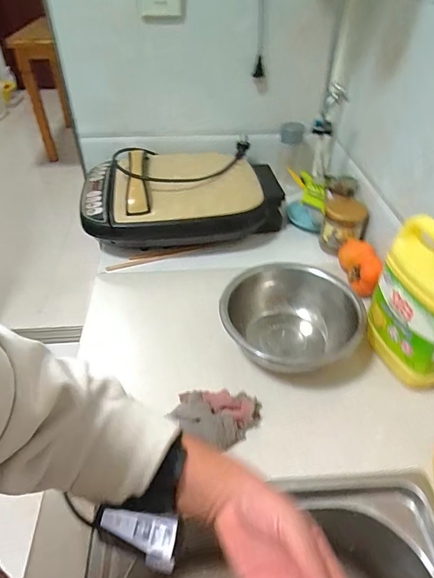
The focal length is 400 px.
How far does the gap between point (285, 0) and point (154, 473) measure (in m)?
0.898

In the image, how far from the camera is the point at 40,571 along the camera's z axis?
1.430 feet

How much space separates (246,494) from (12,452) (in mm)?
187

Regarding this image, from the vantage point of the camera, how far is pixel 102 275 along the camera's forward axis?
0.785 meters

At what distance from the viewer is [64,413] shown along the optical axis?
311 millimetres

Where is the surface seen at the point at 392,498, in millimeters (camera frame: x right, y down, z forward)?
(215, 256, 491)

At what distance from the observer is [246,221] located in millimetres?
807

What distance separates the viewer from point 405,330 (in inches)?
21.66

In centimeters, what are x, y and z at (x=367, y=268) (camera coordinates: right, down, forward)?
(27.9, -3.7, 74.1)

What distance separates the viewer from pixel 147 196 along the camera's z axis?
79.8 cm

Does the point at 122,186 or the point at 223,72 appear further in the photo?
the point at 223,72

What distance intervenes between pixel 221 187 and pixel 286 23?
369 mm

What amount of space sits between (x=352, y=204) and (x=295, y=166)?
216mm

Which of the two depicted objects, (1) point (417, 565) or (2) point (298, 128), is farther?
(2) point (298, 128)

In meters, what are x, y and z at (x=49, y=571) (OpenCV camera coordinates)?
(-0.182, 0.309, 0.438)

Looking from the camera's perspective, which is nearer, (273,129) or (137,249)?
(137,249)

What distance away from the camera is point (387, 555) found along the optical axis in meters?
0.481

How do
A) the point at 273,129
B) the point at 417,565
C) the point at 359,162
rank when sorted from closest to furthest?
1. the point at 417,565
2. the point at 359,162
3. the point at 273,129

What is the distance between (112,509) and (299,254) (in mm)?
650

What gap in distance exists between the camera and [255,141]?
3.230 ft

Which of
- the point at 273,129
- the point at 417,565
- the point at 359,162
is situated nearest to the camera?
the point at 417,565

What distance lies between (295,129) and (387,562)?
0.833 metres

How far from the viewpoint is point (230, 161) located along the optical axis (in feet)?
2.990
